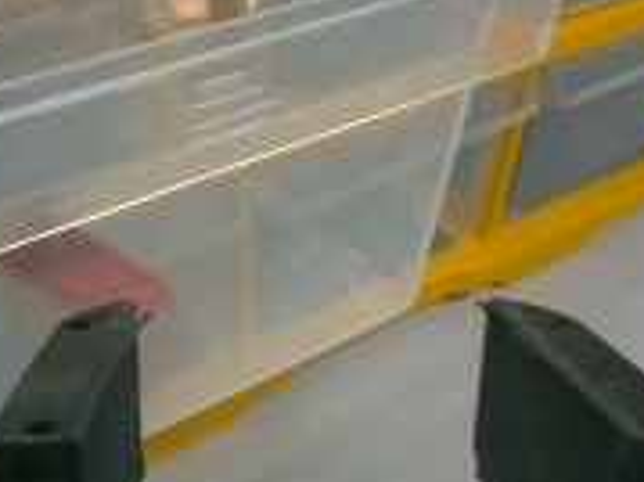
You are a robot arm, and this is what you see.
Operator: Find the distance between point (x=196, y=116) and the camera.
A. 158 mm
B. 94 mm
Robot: B
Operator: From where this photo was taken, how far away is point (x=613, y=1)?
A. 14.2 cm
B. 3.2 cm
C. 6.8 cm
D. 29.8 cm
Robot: D
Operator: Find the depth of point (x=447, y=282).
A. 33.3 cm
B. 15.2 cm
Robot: A
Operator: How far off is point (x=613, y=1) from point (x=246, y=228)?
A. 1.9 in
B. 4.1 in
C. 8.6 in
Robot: C
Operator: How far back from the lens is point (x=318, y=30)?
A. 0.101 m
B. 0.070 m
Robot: A
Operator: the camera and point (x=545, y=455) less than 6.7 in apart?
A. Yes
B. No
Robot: A
